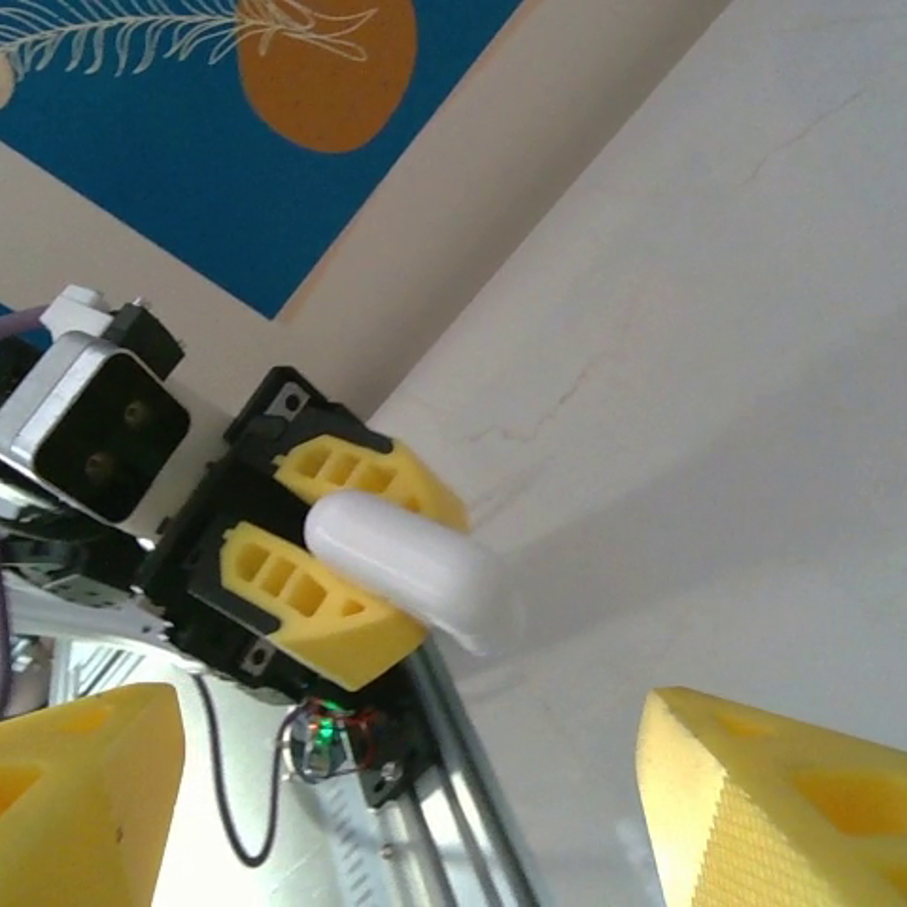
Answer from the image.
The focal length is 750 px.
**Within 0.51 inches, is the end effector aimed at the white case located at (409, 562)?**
No

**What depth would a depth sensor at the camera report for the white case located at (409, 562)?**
Approx. 6.9 inches

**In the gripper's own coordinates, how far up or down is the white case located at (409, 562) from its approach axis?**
1.1 inches down

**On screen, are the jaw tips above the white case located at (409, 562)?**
No

